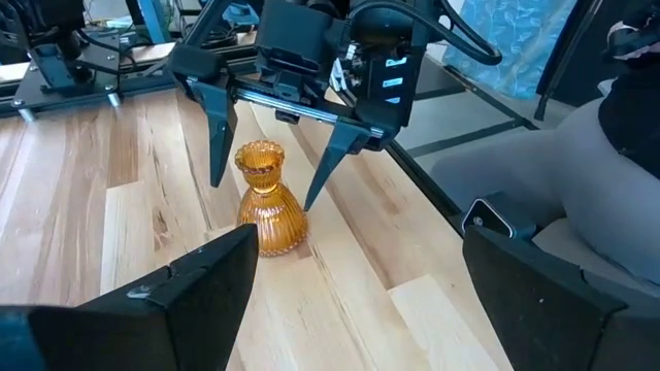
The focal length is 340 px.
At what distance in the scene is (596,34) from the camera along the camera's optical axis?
184.3cm

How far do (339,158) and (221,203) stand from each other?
0.15 meters

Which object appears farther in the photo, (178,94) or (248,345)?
(178,94)

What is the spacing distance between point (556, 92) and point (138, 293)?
2.66 metres

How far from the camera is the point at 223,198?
0.36 m

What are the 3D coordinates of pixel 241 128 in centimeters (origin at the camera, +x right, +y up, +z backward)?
(-12.4, 8.3, -45.7)

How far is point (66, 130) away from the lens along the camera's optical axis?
1.480 feet

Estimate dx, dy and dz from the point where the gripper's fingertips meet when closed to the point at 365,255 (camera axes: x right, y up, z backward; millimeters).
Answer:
(21, -43, -204)

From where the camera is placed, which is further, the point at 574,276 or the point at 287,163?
the point at 287,163

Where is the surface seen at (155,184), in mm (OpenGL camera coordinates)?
(-201, 4, -378)

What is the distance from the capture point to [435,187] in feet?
1.23

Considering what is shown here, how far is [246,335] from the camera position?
0.852ft

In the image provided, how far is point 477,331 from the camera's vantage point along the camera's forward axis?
0.27 m

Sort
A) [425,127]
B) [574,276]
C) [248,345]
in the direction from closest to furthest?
[574,276], [248,345], [425,127]

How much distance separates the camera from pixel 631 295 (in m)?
0.06

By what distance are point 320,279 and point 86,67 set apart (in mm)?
471

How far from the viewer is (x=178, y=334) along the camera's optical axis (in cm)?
6.2

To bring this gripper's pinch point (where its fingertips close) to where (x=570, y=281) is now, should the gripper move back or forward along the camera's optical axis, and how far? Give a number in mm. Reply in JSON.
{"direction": "back", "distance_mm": 42}

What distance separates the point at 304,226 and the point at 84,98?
405 mm

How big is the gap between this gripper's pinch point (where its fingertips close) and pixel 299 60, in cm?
17.0

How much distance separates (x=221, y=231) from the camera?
33.2cm

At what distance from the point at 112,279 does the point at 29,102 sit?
0.34 m

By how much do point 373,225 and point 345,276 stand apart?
0.07 metres

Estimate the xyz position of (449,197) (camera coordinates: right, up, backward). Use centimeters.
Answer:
(12.6, -0.9, -36.1)

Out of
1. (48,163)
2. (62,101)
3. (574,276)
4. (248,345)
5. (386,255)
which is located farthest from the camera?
(62,101)

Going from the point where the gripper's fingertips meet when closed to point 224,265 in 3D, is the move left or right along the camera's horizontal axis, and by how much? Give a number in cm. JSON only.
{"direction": "left", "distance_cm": 3.6}

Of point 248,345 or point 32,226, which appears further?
point 32,226
